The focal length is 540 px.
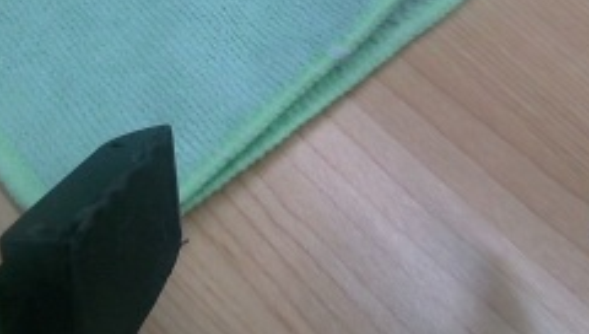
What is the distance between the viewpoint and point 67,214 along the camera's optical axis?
70 millimetres

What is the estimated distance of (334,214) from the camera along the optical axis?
0.140m

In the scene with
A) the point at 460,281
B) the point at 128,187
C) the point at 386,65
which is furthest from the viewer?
the point at 386,65

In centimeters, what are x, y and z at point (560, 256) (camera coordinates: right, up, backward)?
(6.7, -2.3, -13.1)

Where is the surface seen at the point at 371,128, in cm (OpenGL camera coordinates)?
(2.2, 1.1, -14.9)

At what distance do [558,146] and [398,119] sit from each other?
4.5cm

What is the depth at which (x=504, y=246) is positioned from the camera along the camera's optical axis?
0.133 m

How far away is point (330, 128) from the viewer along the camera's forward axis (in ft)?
0.491

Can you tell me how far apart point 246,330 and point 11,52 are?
0.105 metres

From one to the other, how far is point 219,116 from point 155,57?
31 millimetres

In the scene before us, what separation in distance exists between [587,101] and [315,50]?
0.264 ft

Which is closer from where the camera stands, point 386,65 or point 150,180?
point 150,180

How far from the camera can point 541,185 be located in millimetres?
139

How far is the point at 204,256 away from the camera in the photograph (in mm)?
138

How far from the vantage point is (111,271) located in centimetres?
7.5

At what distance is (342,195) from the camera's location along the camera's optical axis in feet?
0.464

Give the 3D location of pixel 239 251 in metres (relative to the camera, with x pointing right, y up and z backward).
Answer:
(-0.013, -0.021, -0.138)

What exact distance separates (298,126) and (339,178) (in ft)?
0.061

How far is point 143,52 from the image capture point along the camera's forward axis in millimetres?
160

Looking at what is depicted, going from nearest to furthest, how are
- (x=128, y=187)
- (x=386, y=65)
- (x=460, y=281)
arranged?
(x=128, y=187) < (x=460, y=281) < (x=386, y=65)

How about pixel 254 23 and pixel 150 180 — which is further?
pixel 254 23

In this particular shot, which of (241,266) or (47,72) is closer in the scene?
(241,266)
